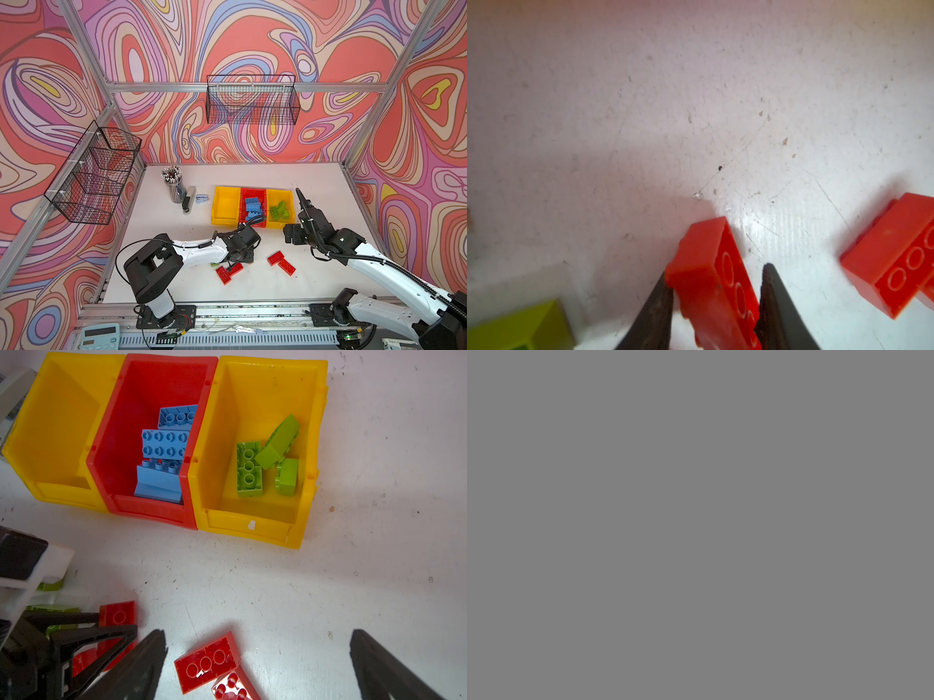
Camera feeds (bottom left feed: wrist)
Is the red bin located at [154, 380] to the gripper's left or to its right? left
What does the arm have to do, in the gripper's frame, to bring its fingertips to the empty yellow bin located at [59, 411] (centimetres)? 27.3 to the left, 9.7 up and 26.0 forward
How far is the red bin located at [154, 380] in front of your fingers, counting only the gripper's forward direction (centimetres)? Number only. 25.2
wrist view, fingers at the red bin located at [154, 380], up or down? up
